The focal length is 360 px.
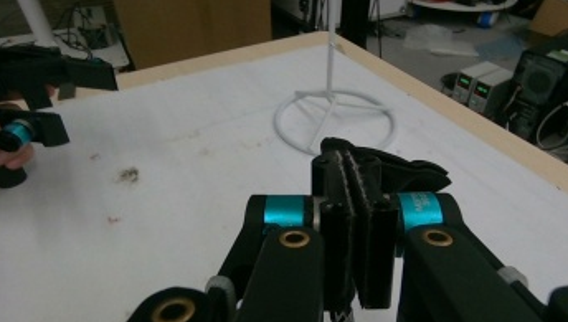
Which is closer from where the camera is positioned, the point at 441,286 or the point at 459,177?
the point at 441,286

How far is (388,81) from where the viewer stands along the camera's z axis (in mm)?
524

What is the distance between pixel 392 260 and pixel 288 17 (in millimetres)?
2483

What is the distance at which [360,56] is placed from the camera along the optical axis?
59.6cm

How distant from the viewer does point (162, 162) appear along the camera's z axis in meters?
0.36

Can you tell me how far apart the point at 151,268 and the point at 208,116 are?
0.20 m

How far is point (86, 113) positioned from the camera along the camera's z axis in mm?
437

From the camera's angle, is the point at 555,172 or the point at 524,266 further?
the point at 555,172

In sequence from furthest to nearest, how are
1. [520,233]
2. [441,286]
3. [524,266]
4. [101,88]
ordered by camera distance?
[101,88]
[520,233]
[524,266]
[441,286]

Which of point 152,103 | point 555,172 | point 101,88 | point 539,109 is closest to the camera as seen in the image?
point 101,88

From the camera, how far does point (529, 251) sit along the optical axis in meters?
0.26

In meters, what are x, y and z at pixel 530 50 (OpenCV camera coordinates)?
(0.921, -0.413, 1.284)

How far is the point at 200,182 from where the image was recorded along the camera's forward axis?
338 mm

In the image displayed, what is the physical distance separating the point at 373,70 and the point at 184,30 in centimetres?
152.2

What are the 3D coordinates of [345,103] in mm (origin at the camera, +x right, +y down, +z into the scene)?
(76, -71, 437)

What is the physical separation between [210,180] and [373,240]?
0.901 feet

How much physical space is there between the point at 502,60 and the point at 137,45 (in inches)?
80.58

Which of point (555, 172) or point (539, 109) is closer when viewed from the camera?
point (555, 172)

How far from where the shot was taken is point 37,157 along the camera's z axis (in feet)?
1.23

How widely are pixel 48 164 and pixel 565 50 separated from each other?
161.3 centimetres

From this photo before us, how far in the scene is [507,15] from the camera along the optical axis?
2.73m

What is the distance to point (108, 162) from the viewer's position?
1.196 ft

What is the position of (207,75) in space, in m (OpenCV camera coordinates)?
(-0.106, -0.119, 0.508)
